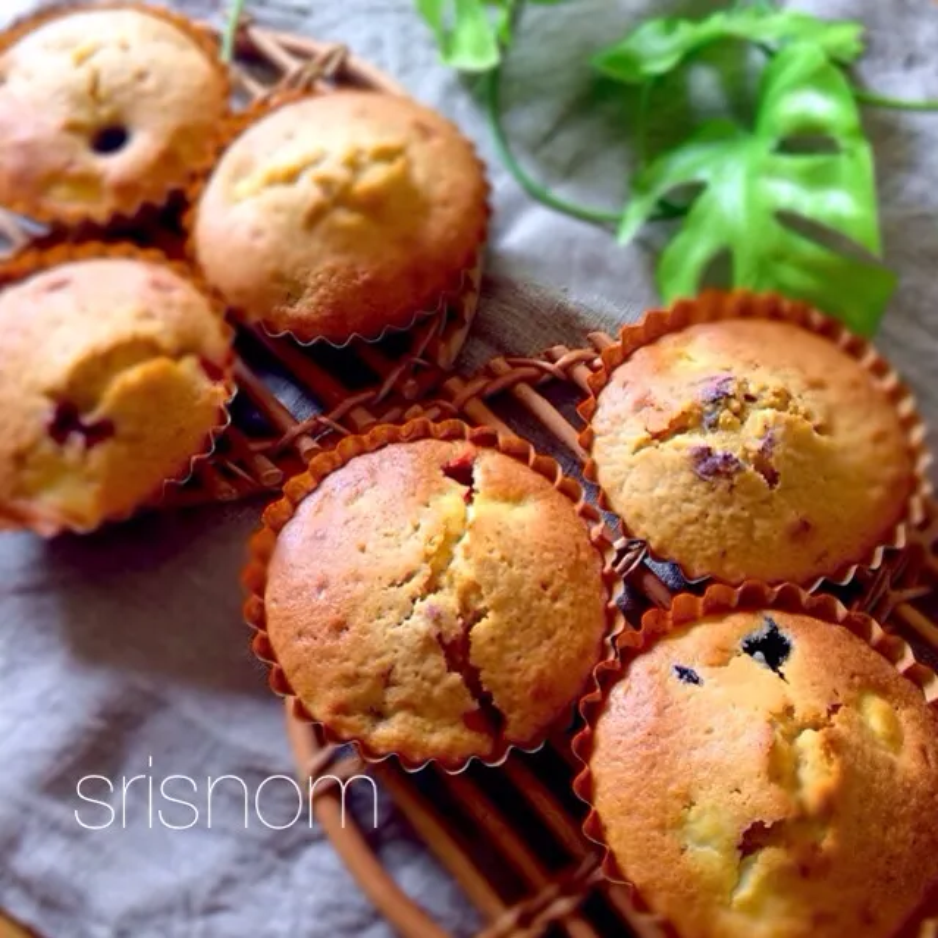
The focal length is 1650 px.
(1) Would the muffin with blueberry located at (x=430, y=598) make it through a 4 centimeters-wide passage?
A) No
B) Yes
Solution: A) No
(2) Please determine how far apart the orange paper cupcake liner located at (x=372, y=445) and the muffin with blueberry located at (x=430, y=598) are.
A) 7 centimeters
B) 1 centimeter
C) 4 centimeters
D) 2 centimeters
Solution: C) 4 centimeters
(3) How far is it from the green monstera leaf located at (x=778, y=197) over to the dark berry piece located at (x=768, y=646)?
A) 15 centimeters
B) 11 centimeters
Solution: B) 11 centimeters
